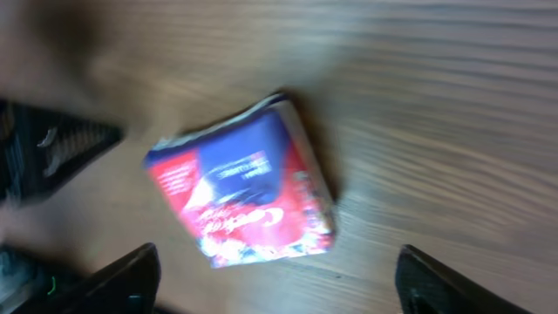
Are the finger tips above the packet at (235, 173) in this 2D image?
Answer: no
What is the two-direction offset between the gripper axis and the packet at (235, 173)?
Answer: left by 1.2 inches, down by 1.1 inches
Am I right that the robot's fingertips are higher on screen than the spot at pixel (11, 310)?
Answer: yes
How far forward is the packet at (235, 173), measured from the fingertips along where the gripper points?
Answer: 4.6 inches
